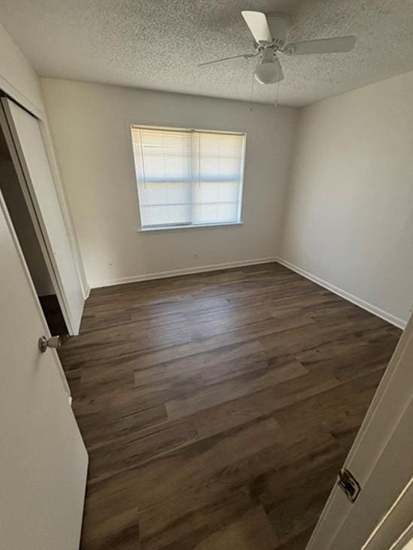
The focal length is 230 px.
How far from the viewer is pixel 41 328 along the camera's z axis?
3.20 ft

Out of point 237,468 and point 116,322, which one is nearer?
point 237,468

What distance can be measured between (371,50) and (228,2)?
1.30 m

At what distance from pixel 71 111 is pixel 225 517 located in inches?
148

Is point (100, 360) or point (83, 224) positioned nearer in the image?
point (100, 360)

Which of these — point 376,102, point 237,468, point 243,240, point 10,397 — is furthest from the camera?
point 243,240

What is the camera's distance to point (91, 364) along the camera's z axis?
2.03 meters

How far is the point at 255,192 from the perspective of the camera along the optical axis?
384 cm

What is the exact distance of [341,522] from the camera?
1.77ft

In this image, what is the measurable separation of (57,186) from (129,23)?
1648mm

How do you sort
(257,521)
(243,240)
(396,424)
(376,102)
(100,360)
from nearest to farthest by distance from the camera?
(396,424) < (257,521) < (100,360) < (376,102) < (243,240)

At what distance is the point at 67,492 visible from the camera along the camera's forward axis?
96 centimetres

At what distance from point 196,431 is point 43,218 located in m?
2.05

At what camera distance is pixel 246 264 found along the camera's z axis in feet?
13.9

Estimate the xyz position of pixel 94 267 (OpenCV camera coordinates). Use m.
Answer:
(-1.62, -0.11, 3.31)

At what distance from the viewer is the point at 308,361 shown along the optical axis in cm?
208

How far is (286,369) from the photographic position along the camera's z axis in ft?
6.57

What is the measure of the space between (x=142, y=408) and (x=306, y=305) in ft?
7.48

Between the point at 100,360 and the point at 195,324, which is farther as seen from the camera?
the point at 195,324

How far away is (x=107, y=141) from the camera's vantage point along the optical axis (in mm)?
2839

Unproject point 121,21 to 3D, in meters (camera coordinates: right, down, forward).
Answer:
(-0.57, -1.68, 1.55)

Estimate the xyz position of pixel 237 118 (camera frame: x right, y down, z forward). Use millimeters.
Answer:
(434, -2208, 3311)

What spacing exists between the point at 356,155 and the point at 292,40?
1.59 m
